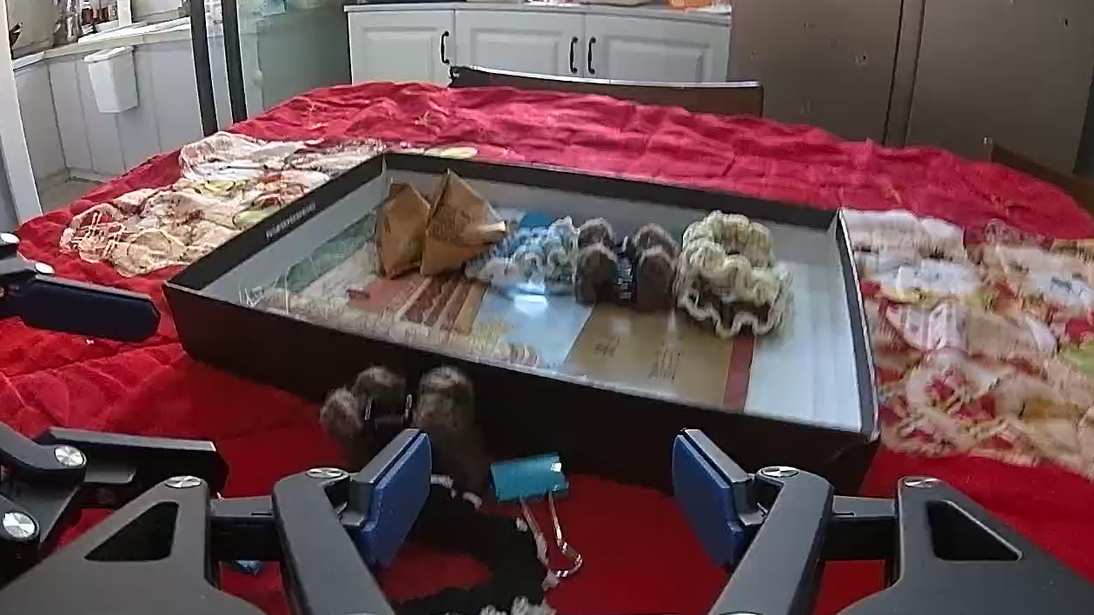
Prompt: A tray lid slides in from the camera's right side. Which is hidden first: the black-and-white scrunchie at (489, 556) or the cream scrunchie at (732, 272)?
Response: The cream scrunchie.

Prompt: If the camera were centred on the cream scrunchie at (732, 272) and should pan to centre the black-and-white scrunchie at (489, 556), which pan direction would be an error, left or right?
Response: Right.

